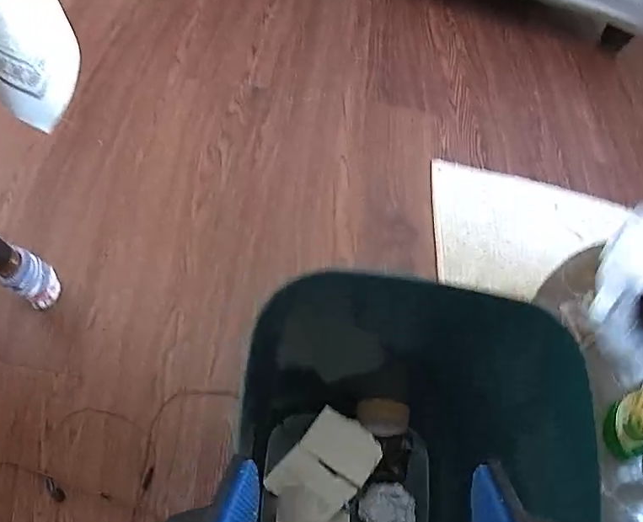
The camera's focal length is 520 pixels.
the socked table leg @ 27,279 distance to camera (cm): 52.7
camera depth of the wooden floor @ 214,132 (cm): 74.5
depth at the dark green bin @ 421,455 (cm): 53.2
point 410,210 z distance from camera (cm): 71.5
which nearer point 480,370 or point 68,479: point 480,370
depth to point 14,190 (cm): 65.7
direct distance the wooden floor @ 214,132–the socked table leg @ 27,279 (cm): 34.8
